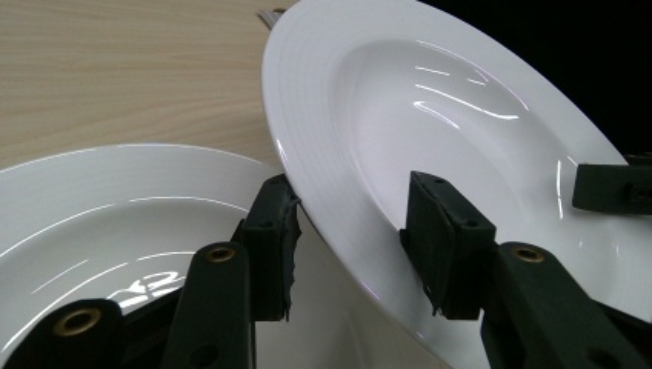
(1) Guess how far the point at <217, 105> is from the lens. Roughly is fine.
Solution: The estimated depth of the point at <217, 105> from the camera is 26cm.
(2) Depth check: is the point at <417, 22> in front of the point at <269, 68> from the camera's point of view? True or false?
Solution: False.
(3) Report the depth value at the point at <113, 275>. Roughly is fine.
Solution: Measured from the camera, the point at <113, 275> is 15cm away.
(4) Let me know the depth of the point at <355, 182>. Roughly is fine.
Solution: From the lens, the point at <355, 182> is about 10cm away.
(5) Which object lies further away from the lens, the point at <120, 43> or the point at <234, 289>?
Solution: Of the point at <120, 43> and the point at <234, 289>, the more remote from the camera is the point at <120, 43>.
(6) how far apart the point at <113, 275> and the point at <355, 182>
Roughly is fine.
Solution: The point at <113, 275> and the point at <355, 182> sit about 12cm from each other.
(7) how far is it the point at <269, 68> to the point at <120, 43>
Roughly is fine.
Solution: The point at <269, 68> and the point at <120, 43> sit about 23cm from each other.
